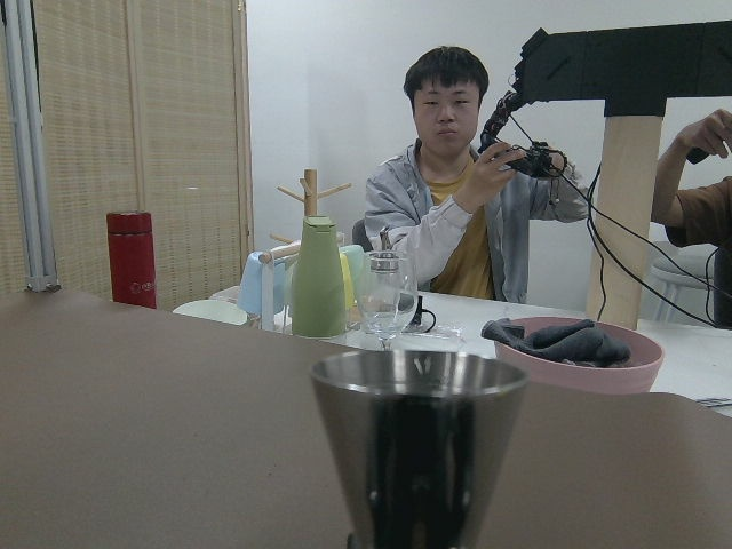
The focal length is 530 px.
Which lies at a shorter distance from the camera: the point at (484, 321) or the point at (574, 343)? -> the point at (574, 343)
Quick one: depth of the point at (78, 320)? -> 0.669 m
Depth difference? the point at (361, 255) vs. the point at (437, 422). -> 0.745 m
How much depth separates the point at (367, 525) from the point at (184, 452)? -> 0.235 m
